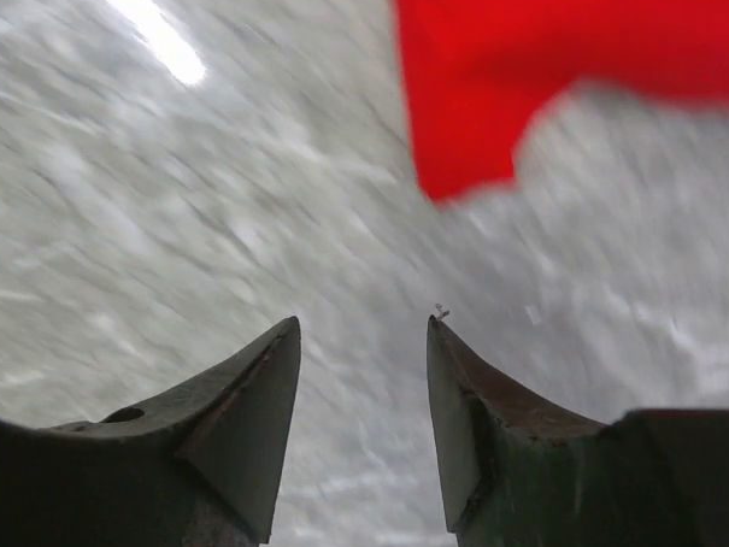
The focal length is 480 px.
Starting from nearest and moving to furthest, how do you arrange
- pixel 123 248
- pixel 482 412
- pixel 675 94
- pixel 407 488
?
pixel 482 412
pixel 675 94
pixel 123 248
pixel 407 488

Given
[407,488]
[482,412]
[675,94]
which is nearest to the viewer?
[482,412]

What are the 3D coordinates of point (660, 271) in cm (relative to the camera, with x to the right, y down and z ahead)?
(11.8, -0.1, 18.4)

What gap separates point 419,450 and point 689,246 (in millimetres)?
146

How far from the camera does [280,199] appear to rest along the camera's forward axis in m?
0.178

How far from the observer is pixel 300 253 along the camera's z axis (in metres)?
0.187

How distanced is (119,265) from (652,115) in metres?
0.207

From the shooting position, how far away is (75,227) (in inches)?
7.32

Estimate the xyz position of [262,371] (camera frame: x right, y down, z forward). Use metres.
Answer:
(-0.022, 0.021, 0.103)

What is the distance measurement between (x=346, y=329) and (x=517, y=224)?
81 millimetres

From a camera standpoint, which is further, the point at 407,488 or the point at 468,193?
the point at 407,488

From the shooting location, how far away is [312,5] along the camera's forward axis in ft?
0.494

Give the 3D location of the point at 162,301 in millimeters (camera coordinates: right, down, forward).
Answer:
(-84, 12, 199)

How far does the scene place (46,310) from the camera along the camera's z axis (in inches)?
7.98

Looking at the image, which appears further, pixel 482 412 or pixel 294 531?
pixel 294 531

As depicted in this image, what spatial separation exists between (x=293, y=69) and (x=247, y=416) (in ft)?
0.383

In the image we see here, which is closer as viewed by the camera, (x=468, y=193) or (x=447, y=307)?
(x=468, y=193)

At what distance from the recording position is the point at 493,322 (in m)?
0.196

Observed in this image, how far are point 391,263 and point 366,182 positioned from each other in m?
0.033

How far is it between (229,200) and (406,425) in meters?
0.128

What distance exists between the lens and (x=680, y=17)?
5.42 inches

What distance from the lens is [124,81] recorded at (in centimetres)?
16.3

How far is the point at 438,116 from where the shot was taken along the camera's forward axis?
0.161 m
